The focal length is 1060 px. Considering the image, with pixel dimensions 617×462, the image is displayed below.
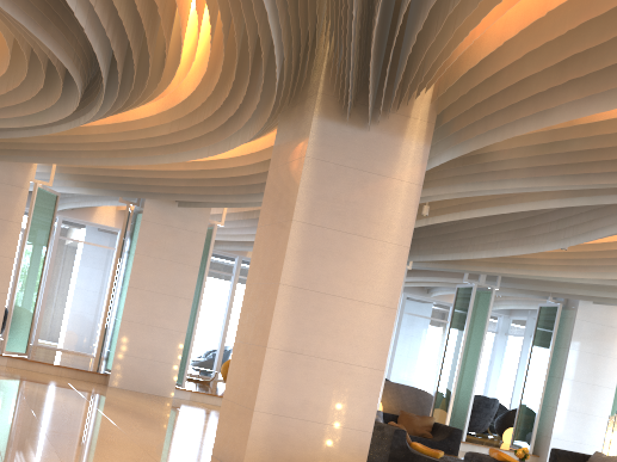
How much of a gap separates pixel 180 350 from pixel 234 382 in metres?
8.76

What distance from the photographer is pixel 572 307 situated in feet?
73.5

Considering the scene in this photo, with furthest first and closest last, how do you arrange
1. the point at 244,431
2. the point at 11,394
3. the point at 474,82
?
the point at 11,394
the point at 244,431
the point at 474,82

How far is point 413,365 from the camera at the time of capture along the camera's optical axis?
29.3m

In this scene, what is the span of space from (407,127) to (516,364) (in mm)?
19644

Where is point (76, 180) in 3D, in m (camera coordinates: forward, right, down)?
(20.35, -4.46, -0.97)

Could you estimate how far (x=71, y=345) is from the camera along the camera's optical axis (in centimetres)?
2639

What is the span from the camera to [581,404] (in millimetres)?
22136

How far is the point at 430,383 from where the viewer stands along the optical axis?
29457mm

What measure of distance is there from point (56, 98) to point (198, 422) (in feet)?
17.4

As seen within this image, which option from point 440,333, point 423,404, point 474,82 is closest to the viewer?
point 474,82

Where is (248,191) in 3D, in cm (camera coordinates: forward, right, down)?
(1679, -94, -61)

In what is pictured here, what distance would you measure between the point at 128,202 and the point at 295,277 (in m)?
10.2

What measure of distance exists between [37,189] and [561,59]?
12971mm

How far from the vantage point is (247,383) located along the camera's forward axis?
10.5m

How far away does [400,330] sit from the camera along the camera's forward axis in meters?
29.2

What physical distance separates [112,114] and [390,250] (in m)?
4.70

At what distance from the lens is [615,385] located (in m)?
22.4

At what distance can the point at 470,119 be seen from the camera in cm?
1018

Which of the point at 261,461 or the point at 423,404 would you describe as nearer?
the point at 261,461

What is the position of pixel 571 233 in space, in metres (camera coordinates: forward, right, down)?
(14.94, 3.59, 0.06)

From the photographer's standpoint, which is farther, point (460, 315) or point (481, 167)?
point (460, 315)

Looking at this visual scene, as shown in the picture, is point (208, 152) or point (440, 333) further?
point (440, 333)
